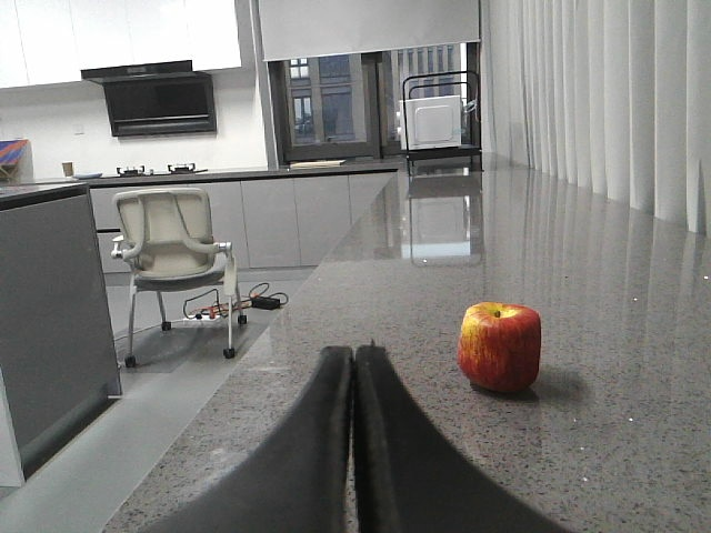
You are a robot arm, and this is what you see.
### Depth ordering question: the apple at [500, 348] in front of the countertop at [622, 445] relative to the camera? Return a boolean.
false

### I want to know how far the spot at pixel [538, 503] is from the camera. In m, please. Leave out the unit.
0.31

### Distance of the spot at pixel [602, 41] from camera < 1 m? Return a boolean.
false

### Can you measure the spot at pixel [538, 503] to the spot at pixel [109, 396] in m? Leave out the unit.
2.42

### Estimate the camera's range to the spot at pixel [684, 362]. In m, please. Leave out the unit.
0.47

